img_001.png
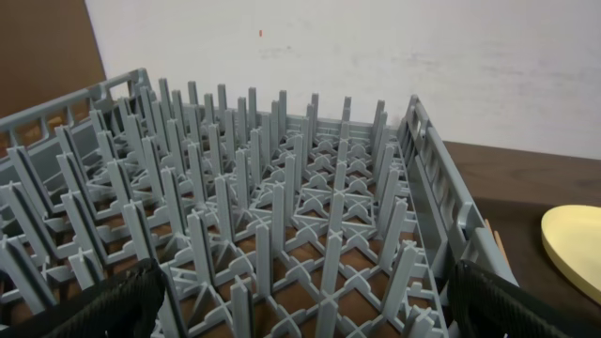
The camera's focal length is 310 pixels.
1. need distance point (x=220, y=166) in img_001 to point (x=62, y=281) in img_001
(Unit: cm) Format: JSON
{"result_cm": 20.2}
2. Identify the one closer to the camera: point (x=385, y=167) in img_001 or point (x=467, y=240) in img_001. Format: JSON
{"result": "point (x=467, y=240) in img_001"}
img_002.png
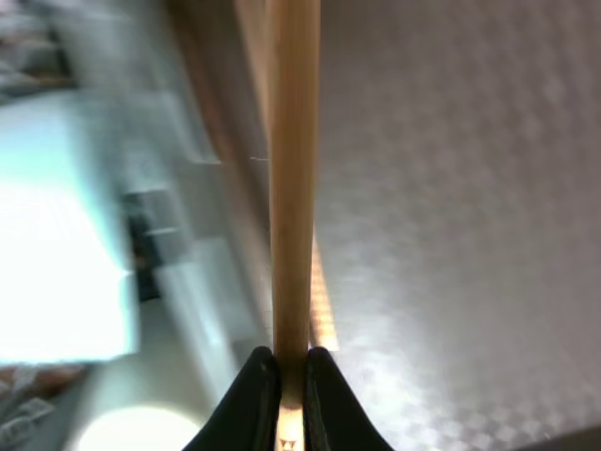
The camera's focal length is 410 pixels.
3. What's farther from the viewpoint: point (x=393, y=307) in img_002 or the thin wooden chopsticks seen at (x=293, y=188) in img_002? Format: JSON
{"result": "point (x=393, y=307) in img_002"}
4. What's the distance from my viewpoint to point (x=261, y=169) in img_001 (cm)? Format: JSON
{"result_cm": 43.2}
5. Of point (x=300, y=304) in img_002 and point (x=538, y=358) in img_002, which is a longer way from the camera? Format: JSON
{"result": "point (x=538, y=358) in img_002"}
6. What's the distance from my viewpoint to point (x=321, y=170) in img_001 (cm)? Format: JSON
{"result_cm": 45.7}
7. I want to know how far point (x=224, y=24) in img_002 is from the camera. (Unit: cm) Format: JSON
{"result_cm": 22.9}
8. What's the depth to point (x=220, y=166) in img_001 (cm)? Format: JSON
{"result_cm": 40.9}
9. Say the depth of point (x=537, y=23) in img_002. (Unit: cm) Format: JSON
{"result_cm": 23.9}
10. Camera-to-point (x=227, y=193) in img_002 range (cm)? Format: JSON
{"result_cm": 24.4}
